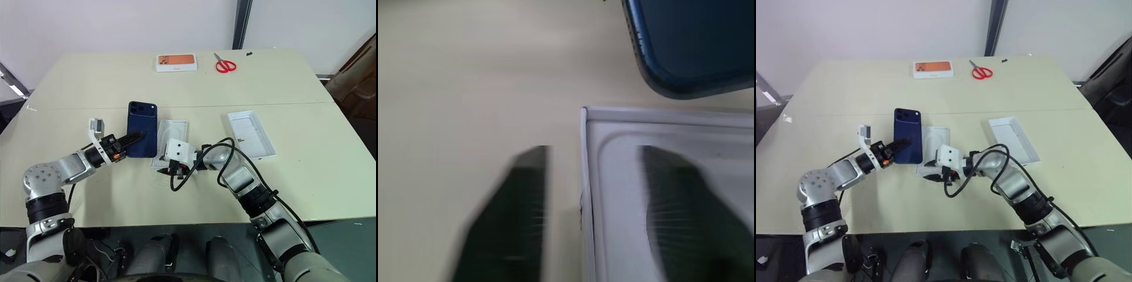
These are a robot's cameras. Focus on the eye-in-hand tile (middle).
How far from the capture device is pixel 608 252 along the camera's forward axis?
104 millimetres

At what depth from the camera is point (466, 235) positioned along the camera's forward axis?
7.0 cm

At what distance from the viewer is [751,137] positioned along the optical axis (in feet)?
0.45

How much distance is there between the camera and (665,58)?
85 millimetres

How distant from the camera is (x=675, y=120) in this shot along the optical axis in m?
0.14

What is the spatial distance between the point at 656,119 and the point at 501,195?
0.271 ft

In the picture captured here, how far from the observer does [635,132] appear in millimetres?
132

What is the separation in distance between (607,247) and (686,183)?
41 millimetres

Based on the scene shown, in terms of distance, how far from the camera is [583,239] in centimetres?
10.7

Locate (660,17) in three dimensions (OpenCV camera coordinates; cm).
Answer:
(2.6, -3.4, 8.9)

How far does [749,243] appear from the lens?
65mm

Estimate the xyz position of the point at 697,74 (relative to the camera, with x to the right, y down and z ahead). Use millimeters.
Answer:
(33, -17, 83)

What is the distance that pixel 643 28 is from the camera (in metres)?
0.09

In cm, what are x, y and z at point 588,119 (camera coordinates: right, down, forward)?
(0.9, -0.9, 13.5)
